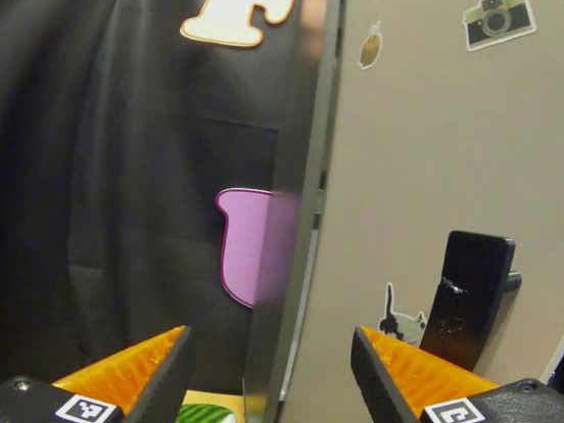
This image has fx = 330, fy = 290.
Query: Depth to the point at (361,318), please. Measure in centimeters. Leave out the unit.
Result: 21.3
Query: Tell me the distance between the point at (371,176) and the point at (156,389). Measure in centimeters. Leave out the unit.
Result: 20.2
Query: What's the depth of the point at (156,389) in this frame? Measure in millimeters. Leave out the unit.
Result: 89
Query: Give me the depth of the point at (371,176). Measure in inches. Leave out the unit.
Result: 9.0
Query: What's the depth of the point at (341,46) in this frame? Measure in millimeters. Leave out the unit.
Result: 297
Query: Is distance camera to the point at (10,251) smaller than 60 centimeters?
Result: Yes.
